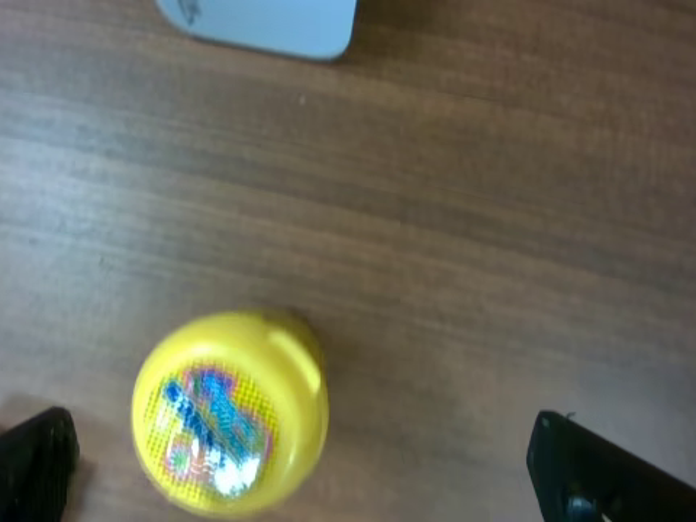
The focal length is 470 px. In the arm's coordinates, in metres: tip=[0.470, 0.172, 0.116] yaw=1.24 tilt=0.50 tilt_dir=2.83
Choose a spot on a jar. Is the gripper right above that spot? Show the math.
Jar: pixel (229, 412)
Spot straight below the gripper: (304, 397)
Gap right in the picture ≈ -0.020 m
Gap up in the picture ≈ -0.004 m
Picture right, in the arm's axes = (cos(yaw), sin(yaw)) = (cos(1.24), sin(1.24)) = (0.325, 0.946)
Picture up, in the arm's axes = (-sin(yaw), cos(yaw)) = (-0.946, 0.325)
Move = gap right × picture right + gap up × picture up = -0.020 × (0.325, 0.946) + (-0.004) × (-0.946, 0.325) = (-0.003, -0.020) m
New position = tip + move = (0.470, 0.172) + (-0.003, -0.020) = (0.467, 0.152) m
Distance to move = √((-0.003)² + (-0.020)²) = 0.02022 m
Lined up (within 0.02 m)? 0.02022 ≥ 0.02, so no
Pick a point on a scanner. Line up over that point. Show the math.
Scanner: pixel (264, 21)
Spot straight below the gripper: (304, 397)
Gap right in the picture ≈ -0.018 m
Gap up in the picture ≈ 0.143 m
Picture right, in the arm's axes = (cos(yaw), sin(yaw)) = (cos(1.24), sin(1.24)) = (0.325, 0.946)
Picture up, in the arm's axes = (-sin(yaw), cos(yaw)) = (-0.946, 0.325)
Move = gap right × picture right + gap up × picture up = -0.018 × (0.325, 0.946) + 0.143 × (-0.946, 0.325) = (-0.141, 0.029) m
New position = tip + move = (0.470, 0.172) + (-0.141, 0.029) = (0.329, 0.201) m
Distance to move = √((-0.141)² + 0.029²) = 0.144 m
Lined up before moving (within 0.02 m)? 0.144 ≥ 0.02, so no
